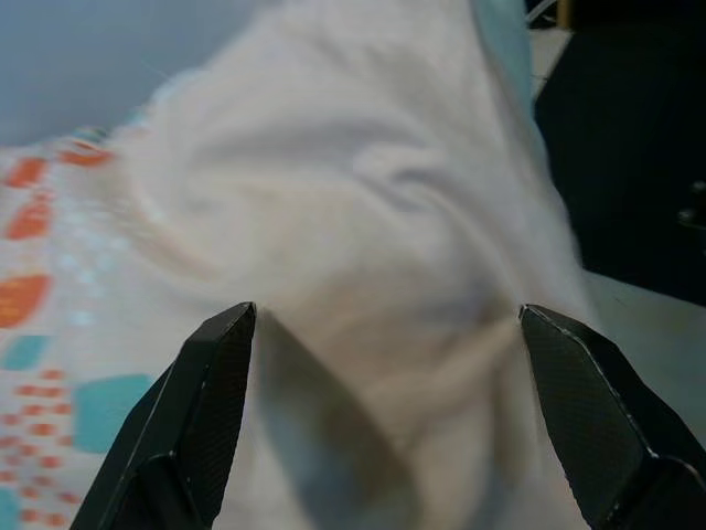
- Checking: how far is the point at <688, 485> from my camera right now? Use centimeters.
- 6.6 centimeters
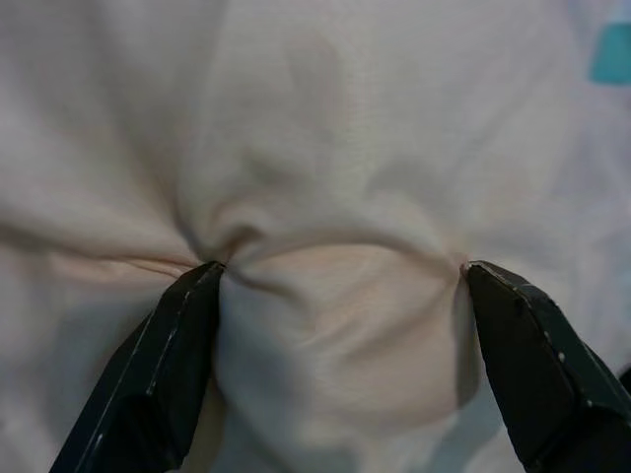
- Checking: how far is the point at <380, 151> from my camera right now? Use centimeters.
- 8.9 centimeters
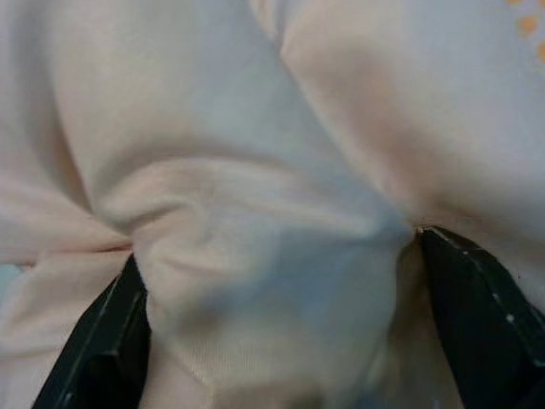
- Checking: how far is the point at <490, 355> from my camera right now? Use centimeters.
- 7.4 centimeters
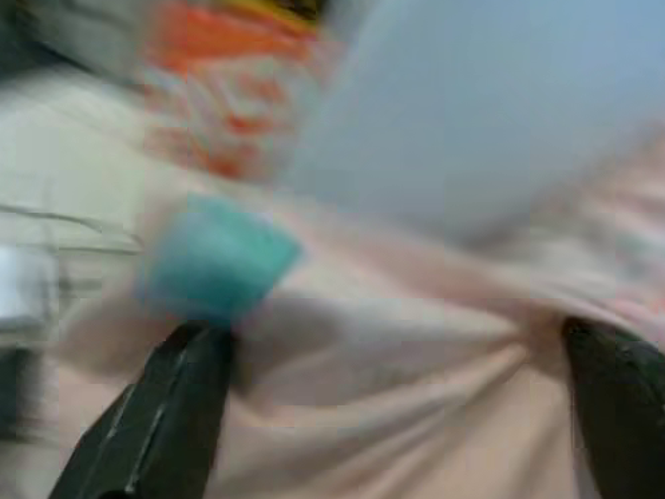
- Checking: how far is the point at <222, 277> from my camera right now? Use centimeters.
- 8.7 centimeters
